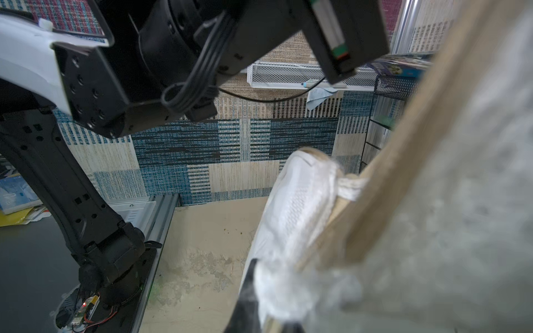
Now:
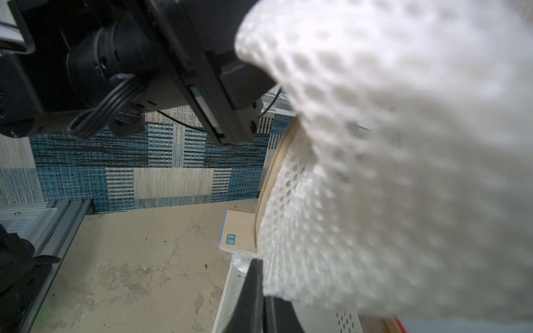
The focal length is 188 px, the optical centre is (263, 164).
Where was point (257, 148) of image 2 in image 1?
[324, 134]
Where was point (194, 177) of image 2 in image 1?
[261, 169]
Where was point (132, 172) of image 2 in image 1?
[208, 168]
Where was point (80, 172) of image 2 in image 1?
[169, 170]
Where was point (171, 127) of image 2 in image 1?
[238, 122]
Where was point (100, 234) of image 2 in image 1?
[188, 224]
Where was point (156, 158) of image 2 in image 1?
[226, 154]
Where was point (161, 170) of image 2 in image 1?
[231, 165]
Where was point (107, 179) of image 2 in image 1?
[189, 175]
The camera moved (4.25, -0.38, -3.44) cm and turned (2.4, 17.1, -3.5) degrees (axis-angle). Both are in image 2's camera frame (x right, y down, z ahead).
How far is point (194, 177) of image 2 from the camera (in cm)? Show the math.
Match in image 1: (261, 169)
Lens distortion: small
Without the rotation = (261, 169) rotated by (-2.4, -17.1, 3.5) degrees = (202, 175)
Shift in x = 202 − 194 = 8 px, too small to triangulate
Depth by eye ≈ 69.6 cm
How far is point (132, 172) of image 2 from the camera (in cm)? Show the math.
Match in image 1: (208, 168)
Lens distortion: small
Without the rotation = (208, 168) rotated by (-2.4, -17.1, 3.5) degrees = (138, 171)
Shift in x = 138 − 132 = 6 px, too small to triangulate
Depth by eye ≈ 60.3 cm
